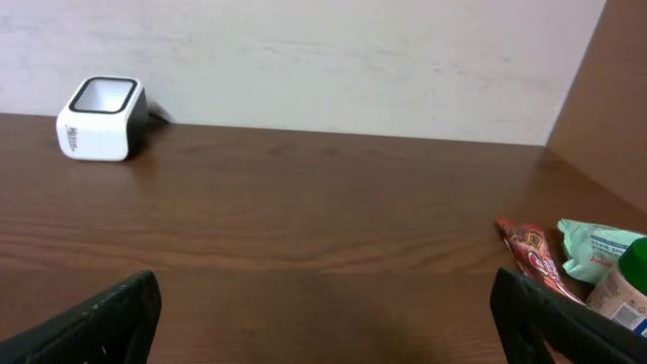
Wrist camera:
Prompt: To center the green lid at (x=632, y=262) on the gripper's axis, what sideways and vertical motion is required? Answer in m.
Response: 0.258 metres to the right, then 0.103 metres down

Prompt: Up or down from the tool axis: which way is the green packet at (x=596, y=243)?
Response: down

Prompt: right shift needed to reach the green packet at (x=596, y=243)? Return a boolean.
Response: true

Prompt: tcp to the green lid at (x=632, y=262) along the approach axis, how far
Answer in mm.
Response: 148 millimetres

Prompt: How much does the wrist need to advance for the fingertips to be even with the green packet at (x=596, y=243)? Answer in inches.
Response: 8.7 inches

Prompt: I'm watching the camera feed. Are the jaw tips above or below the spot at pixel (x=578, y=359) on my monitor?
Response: above

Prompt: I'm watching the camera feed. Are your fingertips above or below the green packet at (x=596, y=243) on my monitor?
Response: below

